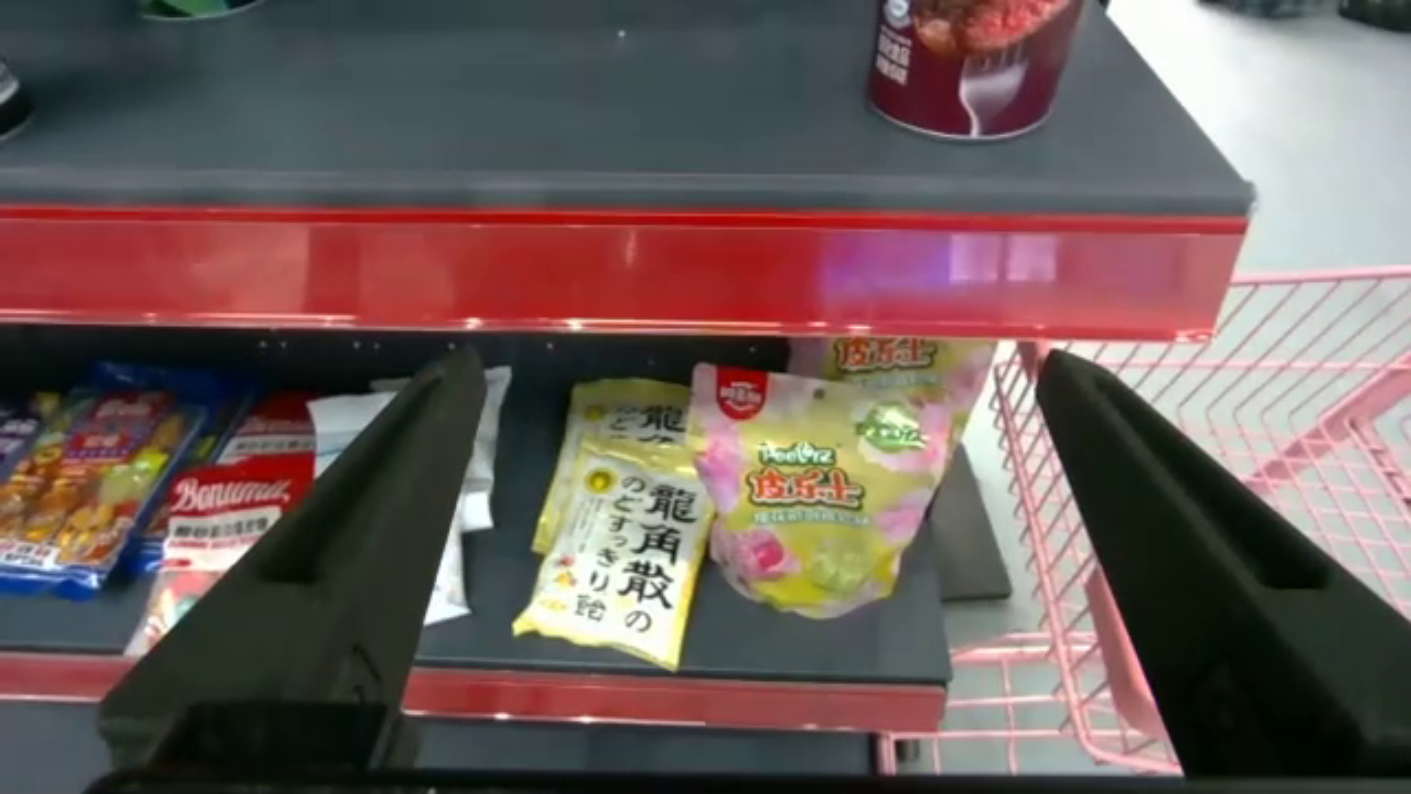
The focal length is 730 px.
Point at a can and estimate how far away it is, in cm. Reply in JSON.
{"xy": [973, 54], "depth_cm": 22.6}
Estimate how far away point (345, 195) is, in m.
0.234
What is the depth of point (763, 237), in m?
0.227
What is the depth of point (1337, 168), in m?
2.077
